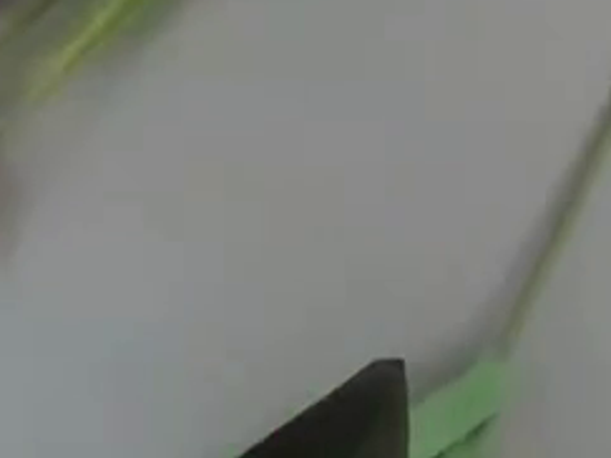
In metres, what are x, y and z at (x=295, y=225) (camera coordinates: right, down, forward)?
(-0.002, -0.001, 0.246)

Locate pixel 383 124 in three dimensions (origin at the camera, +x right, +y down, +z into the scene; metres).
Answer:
(0.025, -0.032, 0.252)

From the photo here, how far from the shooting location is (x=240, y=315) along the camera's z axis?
0.242 metres

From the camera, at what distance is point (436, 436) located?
23.7 cm

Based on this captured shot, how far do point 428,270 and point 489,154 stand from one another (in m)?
0.042

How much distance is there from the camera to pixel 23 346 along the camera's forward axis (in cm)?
23.7

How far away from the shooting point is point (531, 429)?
24.4cm

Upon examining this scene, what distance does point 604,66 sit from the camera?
260 millimetres

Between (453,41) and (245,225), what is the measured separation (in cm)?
8.7

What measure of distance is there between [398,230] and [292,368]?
0.170ft

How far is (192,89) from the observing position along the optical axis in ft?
0.818

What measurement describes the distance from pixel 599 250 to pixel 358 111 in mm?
89

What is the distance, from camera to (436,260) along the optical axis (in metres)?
0.248

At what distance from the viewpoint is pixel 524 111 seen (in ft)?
0.840

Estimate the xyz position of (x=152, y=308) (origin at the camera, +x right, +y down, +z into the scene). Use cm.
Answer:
(-4.1, 2.2, 24.0)

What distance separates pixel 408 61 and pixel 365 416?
18.5 cm

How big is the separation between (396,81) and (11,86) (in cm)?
10.8

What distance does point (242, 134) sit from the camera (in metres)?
0.249
